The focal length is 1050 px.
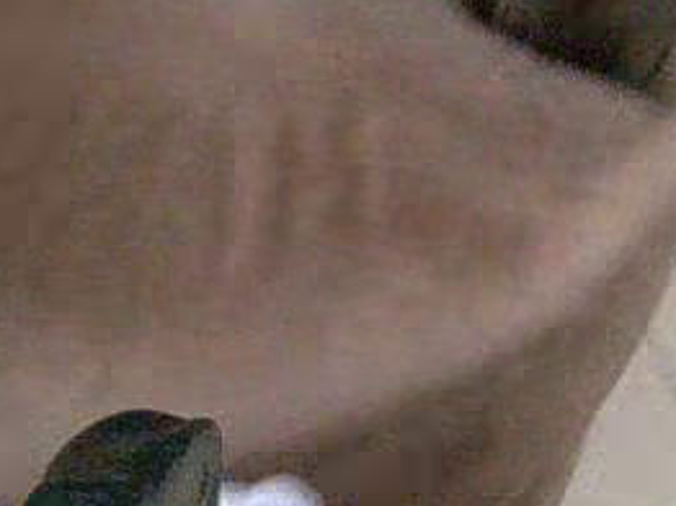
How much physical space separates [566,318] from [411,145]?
0.09m

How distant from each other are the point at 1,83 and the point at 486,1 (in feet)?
0.71

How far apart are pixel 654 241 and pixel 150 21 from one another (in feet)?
0.77

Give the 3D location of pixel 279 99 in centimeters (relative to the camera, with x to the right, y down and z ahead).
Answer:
(-2.3, -6.0, 42.5)

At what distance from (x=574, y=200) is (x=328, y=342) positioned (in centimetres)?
12.7

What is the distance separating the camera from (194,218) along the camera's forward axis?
0.38m

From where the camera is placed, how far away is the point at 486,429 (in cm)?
41.9

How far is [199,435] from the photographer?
0.313 ft

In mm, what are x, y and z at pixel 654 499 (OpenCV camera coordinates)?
(225, 176, 726)

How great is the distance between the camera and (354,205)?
395 mm

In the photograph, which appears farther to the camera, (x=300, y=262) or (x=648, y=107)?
(x=648, y=107)

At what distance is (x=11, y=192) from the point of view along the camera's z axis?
1.228ft

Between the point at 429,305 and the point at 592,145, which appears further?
the point at 592,145

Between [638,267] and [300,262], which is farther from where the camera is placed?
[638,267]

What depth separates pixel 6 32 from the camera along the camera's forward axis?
1.412ft

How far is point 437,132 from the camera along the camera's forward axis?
431mm

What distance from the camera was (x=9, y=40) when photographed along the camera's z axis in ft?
1.40

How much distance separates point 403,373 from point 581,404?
0.14 meters

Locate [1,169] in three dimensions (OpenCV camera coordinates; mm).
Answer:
(-118, -28, 379)

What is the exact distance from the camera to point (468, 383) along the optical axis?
393 millimetres

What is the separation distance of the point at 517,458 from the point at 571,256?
0.333 ft
